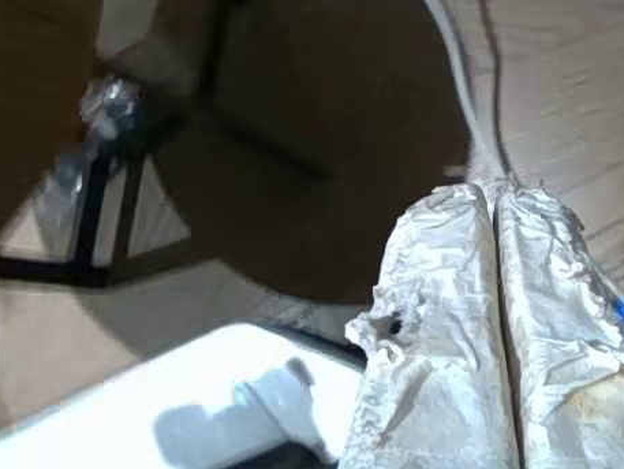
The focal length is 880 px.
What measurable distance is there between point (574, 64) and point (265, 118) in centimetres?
31.7

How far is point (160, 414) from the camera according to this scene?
2.186 feet

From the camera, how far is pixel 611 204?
2.599 feet

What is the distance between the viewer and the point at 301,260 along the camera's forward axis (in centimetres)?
90.0

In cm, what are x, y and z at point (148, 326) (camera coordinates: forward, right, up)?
(95.8, -17.2, -9.9)

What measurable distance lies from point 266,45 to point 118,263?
282 millimetres

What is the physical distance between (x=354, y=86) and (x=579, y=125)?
22.8cm

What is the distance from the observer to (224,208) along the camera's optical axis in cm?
93.4

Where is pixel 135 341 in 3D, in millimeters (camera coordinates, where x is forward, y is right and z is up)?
(963, -185, -115)

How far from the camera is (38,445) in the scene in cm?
70.2

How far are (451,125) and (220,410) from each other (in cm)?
37.1

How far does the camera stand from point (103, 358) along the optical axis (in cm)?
97.7

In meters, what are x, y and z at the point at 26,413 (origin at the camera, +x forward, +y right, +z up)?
(1.007, -0.313, -0.200)

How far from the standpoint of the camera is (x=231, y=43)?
37.15 inches

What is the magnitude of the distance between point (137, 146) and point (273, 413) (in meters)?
0.419

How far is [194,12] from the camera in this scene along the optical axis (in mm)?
957

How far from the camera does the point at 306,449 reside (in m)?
0.632
